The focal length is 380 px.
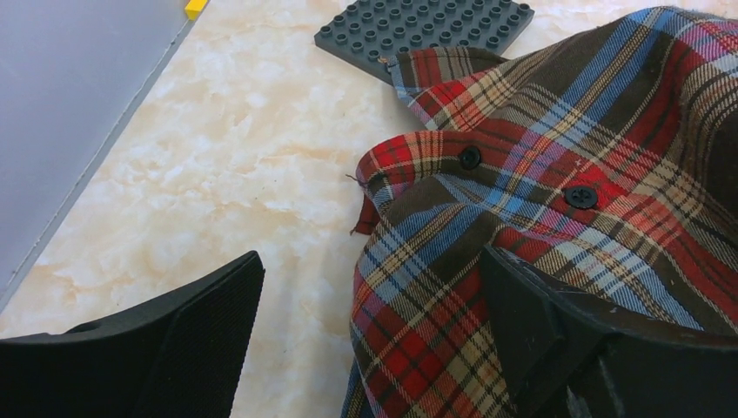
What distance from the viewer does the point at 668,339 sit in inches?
2.37

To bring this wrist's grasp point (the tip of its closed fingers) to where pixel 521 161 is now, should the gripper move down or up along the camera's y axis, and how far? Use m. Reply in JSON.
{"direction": "up", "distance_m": 0.042}

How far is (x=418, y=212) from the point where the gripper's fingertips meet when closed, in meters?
0.03

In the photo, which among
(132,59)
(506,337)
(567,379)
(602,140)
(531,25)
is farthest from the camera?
(132,59)

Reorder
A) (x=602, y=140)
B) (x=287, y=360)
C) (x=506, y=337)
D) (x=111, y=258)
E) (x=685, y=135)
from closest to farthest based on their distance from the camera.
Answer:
(x=506, y=337), (x=685, y=135), (x=602, y=140), (x=287, y=360), (x=111, y=258)

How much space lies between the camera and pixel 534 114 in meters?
0.19

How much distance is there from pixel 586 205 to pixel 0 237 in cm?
36.6

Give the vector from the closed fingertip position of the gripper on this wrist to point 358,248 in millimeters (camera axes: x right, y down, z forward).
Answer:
(-10, 4, 73)

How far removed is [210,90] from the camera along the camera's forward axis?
0.29 meters

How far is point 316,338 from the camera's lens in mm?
200

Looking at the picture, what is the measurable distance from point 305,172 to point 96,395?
0.20 meters

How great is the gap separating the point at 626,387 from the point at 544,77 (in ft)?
0.55

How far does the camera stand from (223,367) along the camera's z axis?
108 millimetres

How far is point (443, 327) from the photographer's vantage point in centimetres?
13.4

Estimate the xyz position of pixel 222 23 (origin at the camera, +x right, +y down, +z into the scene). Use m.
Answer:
(-0.134, -0.162, 0.327)

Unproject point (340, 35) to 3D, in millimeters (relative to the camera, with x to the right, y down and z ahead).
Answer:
(-27, -138, 298)

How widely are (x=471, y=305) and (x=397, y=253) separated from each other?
0.03 m

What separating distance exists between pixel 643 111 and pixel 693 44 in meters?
0.03

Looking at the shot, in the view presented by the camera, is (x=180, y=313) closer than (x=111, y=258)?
Yes

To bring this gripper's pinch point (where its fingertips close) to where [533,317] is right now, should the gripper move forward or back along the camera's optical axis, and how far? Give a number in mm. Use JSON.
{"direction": "back", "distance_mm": 47}

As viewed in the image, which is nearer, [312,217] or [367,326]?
[367,326]

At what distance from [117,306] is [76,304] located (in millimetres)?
25

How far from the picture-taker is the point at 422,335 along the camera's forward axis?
13.5 centimetres

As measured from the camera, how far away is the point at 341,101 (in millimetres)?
278

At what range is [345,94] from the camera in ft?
0.92

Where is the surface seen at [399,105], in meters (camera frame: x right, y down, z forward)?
(0.017, -0.075, 0.274)

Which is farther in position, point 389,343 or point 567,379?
point 389,343
